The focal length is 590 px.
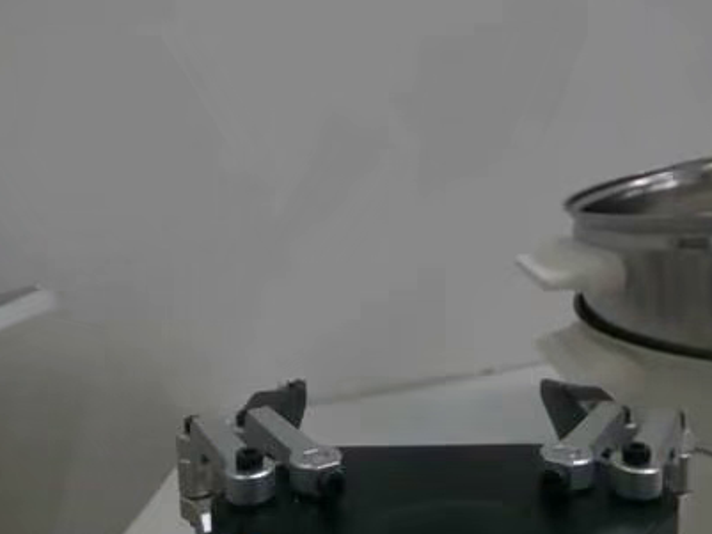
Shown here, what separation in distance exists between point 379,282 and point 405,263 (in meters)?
0.040

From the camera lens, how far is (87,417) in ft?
2.638

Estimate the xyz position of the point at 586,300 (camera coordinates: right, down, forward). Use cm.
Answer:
(14.9, 2.2, 36.8)

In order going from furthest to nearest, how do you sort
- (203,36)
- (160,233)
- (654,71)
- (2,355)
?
(2,355)
(160,233)
(203,36)
(654,71)

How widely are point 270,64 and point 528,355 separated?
0.459 m

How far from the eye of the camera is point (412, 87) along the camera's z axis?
66.0cm

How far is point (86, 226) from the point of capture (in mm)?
751

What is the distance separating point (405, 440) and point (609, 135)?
40.0 centimetres

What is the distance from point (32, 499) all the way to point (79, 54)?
604 millimetres

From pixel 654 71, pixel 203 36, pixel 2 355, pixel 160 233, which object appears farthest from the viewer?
pixel 2 355

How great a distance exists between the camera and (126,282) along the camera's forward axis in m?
0.758

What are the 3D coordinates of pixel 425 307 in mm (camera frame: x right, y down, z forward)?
(85, 49, 708)

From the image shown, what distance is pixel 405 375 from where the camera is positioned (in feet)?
2.385

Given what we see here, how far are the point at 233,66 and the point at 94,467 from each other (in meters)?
0.564

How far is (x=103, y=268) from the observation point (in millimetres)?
758

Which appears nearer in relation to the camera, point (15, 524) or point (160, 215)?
point (160, 215)

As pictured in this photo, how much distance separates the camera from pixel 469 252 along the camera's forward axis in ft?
2.253

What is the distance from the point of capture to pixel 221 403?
77.2 cm

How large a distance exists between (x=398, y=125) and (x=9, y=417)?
654 millimetres

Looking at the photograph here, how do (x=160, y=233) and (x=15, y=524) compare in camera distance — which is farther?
(x=15, y=524)

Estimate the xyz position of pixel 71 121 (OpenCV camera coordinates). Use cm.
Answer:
(-34.5, -17.7, 72.7)

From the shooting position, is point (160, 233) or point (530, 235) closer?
point (530, 235)

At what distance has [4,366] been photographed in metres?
0.807
